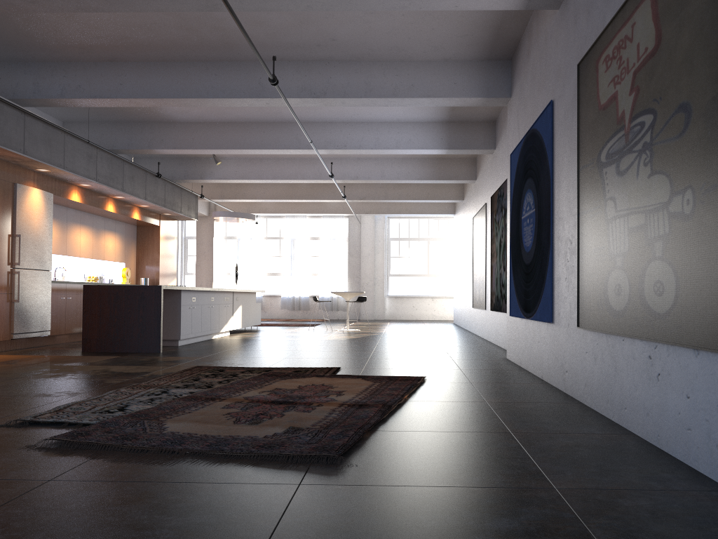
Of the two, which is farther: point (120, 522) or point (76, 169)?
point (76, 169)

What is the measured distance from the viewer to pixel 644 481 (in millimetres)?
2772

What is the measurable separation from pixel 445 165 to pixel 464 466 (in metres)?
11.6

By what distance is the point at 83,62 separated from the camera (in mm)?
8402

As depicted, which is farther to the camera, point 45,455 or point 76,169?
point 76,169

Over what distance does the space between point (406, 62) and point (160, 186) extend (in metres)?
7.14

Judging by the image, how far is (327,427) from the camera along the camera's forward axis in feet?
12.3

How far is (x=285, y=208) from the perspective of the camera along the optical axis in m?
19.9

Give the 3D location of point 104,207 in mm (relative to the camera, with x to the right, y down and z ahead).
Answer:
(-5337, -1434, 11776)

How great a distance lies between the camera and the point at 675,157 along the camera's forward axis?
3196mm

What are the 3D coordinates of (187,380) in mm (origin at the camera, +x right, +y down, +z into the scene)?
(-1870, 916, 5872)

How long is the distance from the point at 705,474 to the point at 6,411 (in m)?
4.37

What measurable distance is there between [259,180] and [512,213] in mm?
7811

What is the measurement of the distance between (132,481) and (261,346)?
747 cm

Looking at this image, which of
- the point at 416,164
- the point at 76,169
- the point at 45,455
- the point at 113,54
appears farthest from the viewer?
the point at 416,164

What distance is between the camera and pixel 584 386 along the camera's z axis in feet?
15.8

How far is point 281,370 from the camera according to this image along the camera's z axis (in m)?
6.65

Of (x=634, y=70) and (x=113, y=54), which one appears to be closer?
(x=634, y=70)

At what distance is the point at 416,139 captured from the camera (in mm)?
11153

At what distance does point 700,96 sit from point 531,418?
2262mm

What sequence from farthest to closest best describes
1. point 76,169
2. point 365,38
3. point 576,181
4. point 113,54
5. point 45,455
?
1. point 76,169
2. point 113,54
3. point 365,38
4. point 576,181
5. point 45,455

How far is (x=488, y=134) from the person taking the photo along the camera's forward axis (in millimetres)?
11117

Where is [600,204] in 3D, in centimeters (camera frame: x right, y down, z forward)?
(153, -56, 441)
